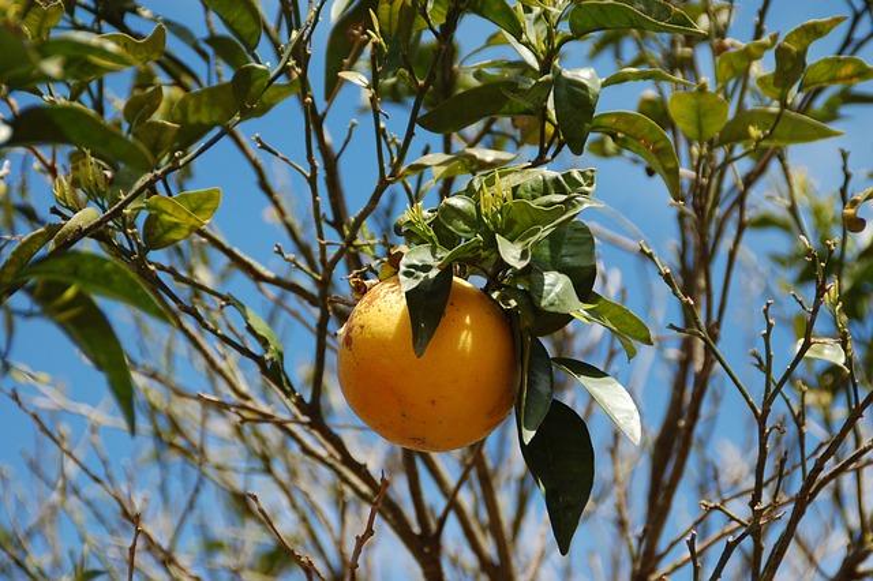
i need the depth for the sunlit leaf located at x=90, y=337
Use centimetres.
Looking through the camera, the sunlit leaf located at x=90, y=337 is about 62.0 centimetres away.
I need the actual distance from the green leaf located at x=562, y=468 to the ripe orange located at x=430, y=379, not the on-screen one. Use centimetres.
Measured point to point, the green leaf located at x=562, y=468 and the ripe orange located at x=430, y=379 are 7.3 centimetres apart.
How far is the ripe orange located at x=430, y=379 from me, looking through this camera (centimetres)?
The camera is separated from the ripe orange located at x=430, y=379 by 75.8 centimetres.
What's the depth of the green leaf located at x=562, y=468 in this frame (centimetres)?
The distance from the camera to the green leaf located at x=562, y=468 is 77.1 centimetres.
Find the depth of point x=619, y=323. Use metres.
Point x=619, y=323 lies at roughly 0.800 metres from the camera.
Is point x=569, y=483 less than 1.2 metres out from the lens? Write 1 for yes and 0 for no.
1
